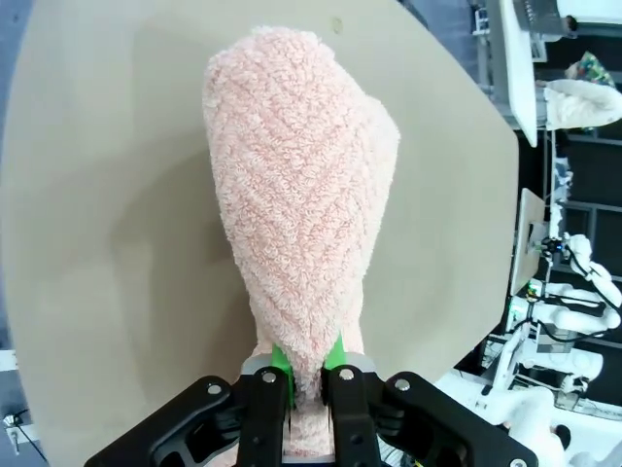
distance from camera to pixel 73,137? Use millimeters. Just the number. Answer: 160
distance from camera to pixel 517,340? Use millimeters. Just the number. Answer: 2042
distance from camera to pixel 289,96? Use millimeters. Just the number. Answer: 107
distance from camera to pixel 309,423? Use millimeters. Just the number. Answer: 112
distance from camera to pixel 263,393? Use millimeters. Just the number. Answer: 97
